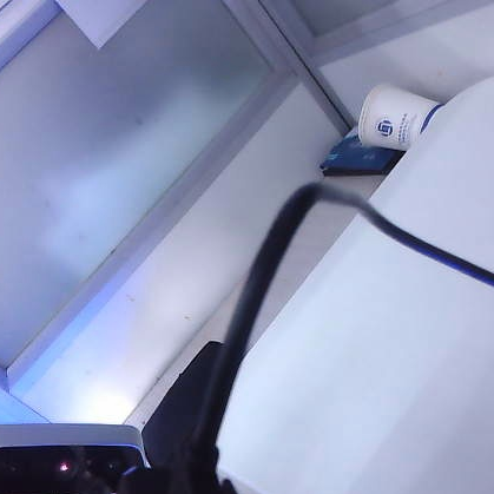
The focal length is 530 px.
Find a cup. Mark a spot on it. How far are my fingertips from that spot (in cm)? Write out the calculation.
Where the fingertips would meet: pixel (167, 489), depth ≈ 9.6 cm
Cup: pixel (395, 114), depth ≈ 61.7 cm
Ahead = object depth − fingertip depth = 61.7 − 9.6 = 52.1 cm
Right of the fingertips ≈ 21.3 cm
Down from the fingertips ≈ -22.8 cm
Straight-line distance = √(ahead² + right² + down²) = √(52.1² + 21.3² + (-22.8)²) = 60.7 cm
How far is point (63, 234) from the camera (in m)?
0.666
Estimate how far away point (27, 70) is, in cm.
61.5
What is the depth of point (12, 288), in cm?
65.0
